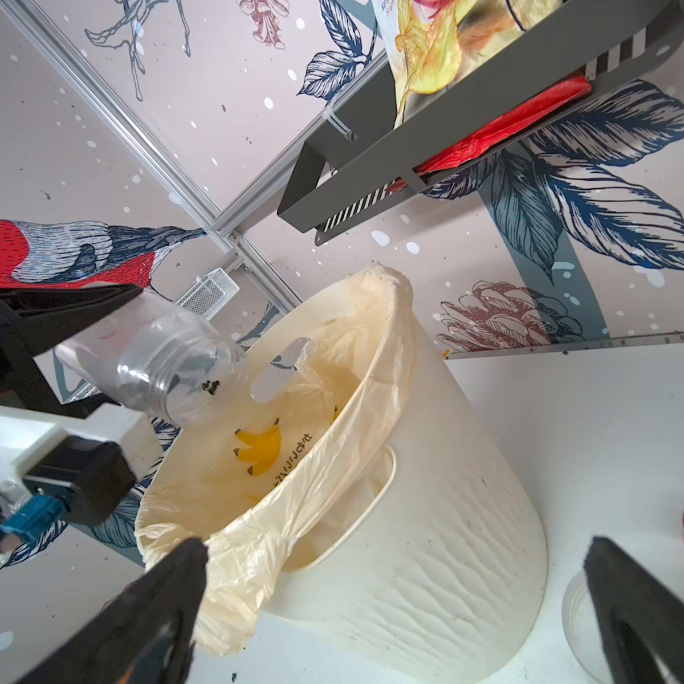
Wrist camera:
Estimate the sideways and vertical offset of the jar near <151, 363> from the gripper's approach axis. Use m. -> To center the jar near <151, 363> on the tool axis, the gripper moves 0.154 m to the left and 0.034 m down.
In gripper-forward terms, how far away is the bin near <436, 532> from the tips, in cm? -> Depth-wise, along the approach, the bin near <436, 532> lies in front of the fingers by 11.9 cm.
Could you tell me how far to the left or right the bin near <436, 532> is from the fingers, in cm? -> Measured left/right from the fingertips, the bin near <436, 532> sits 2.9 cm to the right.
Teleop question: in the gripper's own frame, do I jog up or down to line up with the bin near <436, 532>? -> In the end effector's frame, the vertical direction toward the bin near <436, 532> is down.
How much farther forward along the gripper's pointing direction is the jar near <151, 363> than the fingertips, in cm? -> The remaining forward travel before the fingers are even with the jar near <151, 363> is 14.6 cm.
